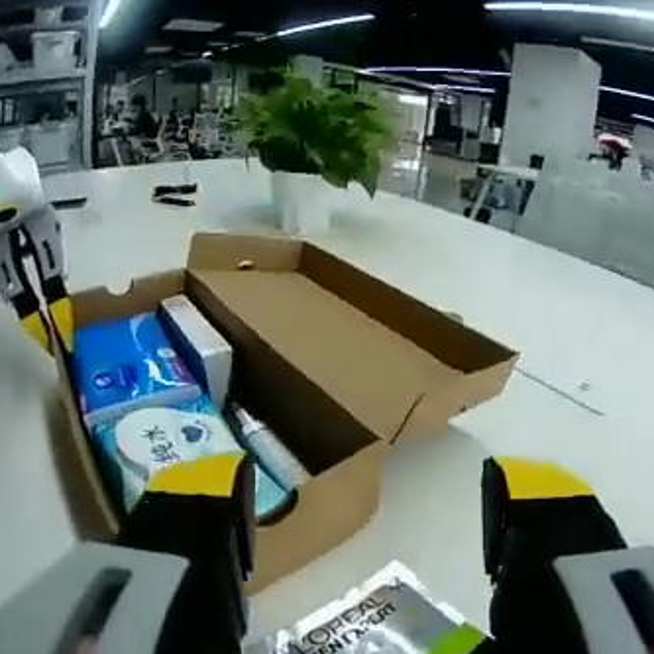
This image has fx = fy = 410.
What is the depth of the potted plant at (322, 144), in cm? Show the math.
Physical size ≈ 27.4 cm
Edge pixels: (266, 168), (387, 117)
Apparent size = sqrt((387 - 266)^2 + (168 - 117)^2) = 131 px
Depth = focal length * physical size / apparent size = 410 * 27.4 / 131 = 85.8 cm
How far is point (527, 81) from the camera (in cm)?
498.8
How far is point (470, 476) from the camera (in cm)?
31.0
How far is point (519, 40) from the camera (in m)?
4.739
